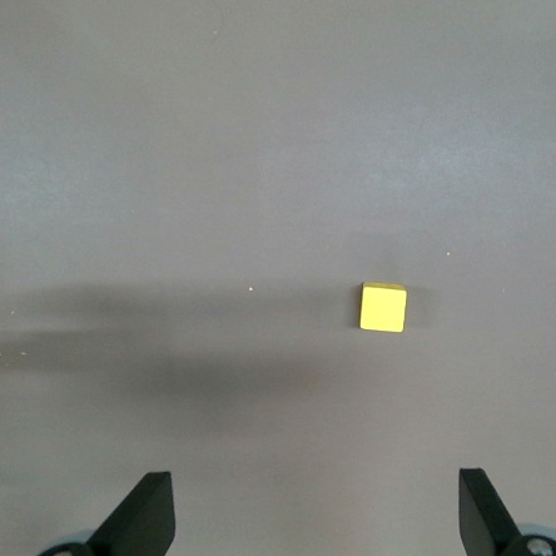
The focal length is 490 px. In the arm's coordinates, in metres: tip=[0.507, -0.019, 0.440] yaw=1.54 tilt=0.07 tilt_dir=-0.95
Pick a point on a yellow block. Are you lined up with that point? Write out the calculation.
Yellow block: pixel (383, 312)
Going straight down, the gripper lands at: (355, 294)
Gap right in the picture ≈ 0.033 m
Gap up in the picture ≈ -0.015 m
Picture right, in the arm's axes = (cos(yaw), sin(yaw)) = (cos(1.54), sin(1.54)) = (0.031, 1.000)
Picture up, in the arm's axes = (-sin(yaw), cos(yaw)) = (-1.000, 0.031)
Move = gap right * picture right + gap up * picture up = 0.033 * (0.031, 1.000) + (-0.015) * (-1.000, 0.031) = (0.016, 0.033) m
Target = tip + move = (0.507, -0.019) + (0.016, 0.033) = (0.523, 0.014) m
Distance to move = sqrt(0.016^2 + 0.033^2) = 0.037 m
Lined up (within 0.02 m)? 0.037 >= 0.02, so no
